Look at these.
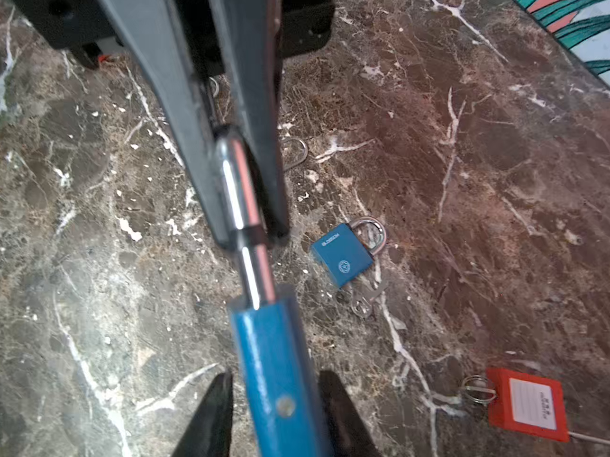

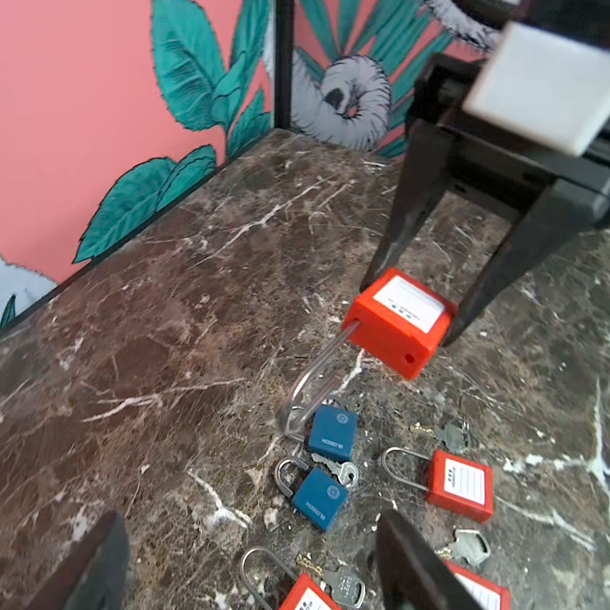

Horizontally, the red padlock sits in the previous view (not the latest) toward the right.
